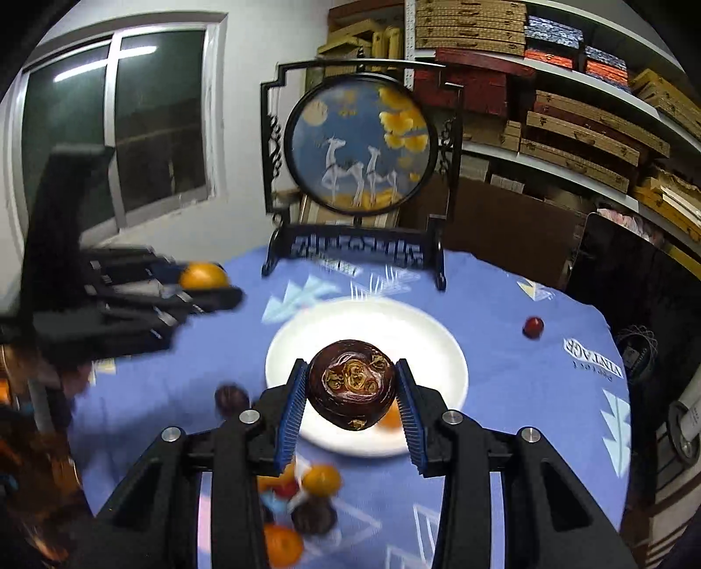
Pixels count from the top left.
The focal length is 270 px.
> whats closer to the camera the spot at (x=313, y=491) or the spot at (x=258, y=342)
The spot at (x=313, y=491).
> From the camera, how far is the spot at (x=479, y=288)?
54.3 centimetres.
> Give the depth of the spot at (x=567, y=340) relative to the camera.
37.0 centimetres.
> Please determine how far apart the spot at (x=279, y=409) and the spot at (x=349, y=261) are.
54.9 centimetres.
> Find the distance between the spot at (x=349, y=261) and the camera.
61.4 centimetres.
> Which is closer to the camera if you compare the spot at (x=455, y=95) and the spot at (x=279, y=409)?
The spot at (x=279, y=409).
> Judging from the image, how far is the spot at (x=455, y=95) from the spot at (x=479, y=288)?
41.1 centimetres.
